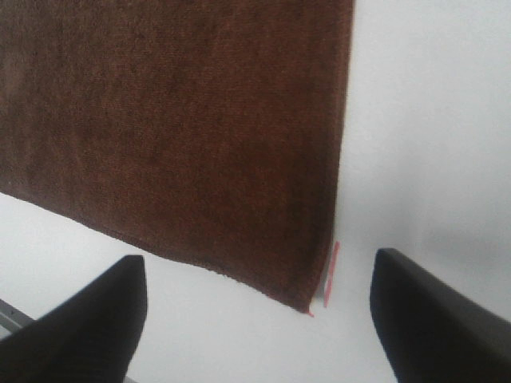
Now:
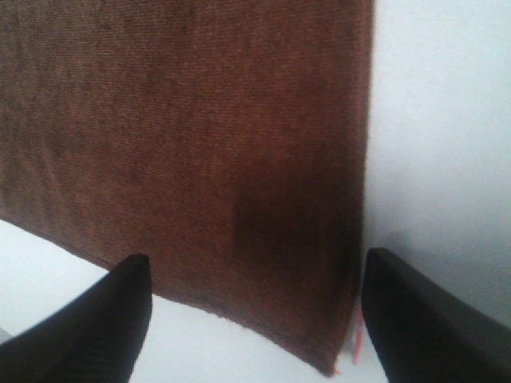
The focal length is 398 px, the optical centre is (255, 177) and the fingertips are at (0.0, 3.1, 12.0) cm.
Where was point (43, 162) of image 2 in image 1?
[71, 147]
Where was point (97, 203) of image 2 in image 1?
[117, 182]
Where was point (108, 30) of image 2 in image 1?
[142, 39]
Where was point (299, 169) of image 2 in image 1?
[290, 151]
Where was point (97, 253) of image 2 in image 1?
[112, 226]
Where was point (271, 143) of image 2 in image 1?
[270, 130]
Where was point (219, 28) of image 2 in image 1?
[234, 41]
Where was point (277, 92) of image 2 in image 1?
[277, 91]
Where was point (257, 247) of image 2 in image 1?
[252, 215]
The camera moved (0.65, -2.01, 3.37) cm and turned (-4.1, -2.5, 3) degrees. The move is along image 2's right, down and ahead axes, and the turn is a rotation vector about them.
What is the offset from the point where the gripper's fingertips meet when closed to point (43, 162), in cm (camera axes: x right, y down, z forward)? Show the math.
Same point in image 1: (71, 147)
Lens distortion: small
With the camera's turn undone = (71, 147) rotated by (4.1, 2.5, -3) degrees = (88, 128)
Parallax in x = 88 - 43 = 45 px
Pixels from centre = 88 - 255 = -167 px
Depth = (focal length * move right - pixels from centre * move ahead) / parallax = (398 * 0.65 - (-167) * 3.37) / 45 = (258.7 - (-562.79)) / 45 = 821.49 / 45 = 18.3 cm
Right of the camera = (x - centre x) * depth / focal length = (43 - 255) * 18.3 / 398 = -9.7 cm
Down from the camera = (y - centre y) * depth / focal length = (162 - 177) * 18.3 / 398 = -0.7 cm
Offset = (right, down, depth) - fingertips = (-9.7, -0.7, 18.3) - (0.0, 3.1, 12.0) = (-9.7, -3.8, 6.3) cm
Would the fingertips close on that exact spot? no
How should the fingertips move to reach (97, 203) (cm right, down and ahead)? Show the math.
Same point in image 1: (117, 182)
Lens distortion: small
With the camera's turn undone = (117, 182) rotated by (4.1, 2.5, -3) degrees = (136, 160)
Parallax in y = 160 - 203 = -43 px
Pixels from centre = 160 - 177 = -17 px
Depth = (focal length * move down - pixels from centre * move ahead) / parallax = (398 * (-2.01) - (-17) * 3.37) / (-43) = (-799.98 - (-57.29)) / (-43) = -742.69 / (-43) = 17.3 cm
Right of the camera = (x - centre x) * depth / focal length = (97 - 255) * 17.3 / 398 = -6.9 cm
Down from the camera = (y - centre y) * depth / focal length = (203 - 177) * 17.3 / 398 = 1.1 cm
Offset = (right, down, depth) - fingertips = (-6.9, 1.1, 17.3) - (0.0, 3.1, 12.0) = (-6.9, -2.0, 5.3) cm
Would the fingertips close on that exact spot? no
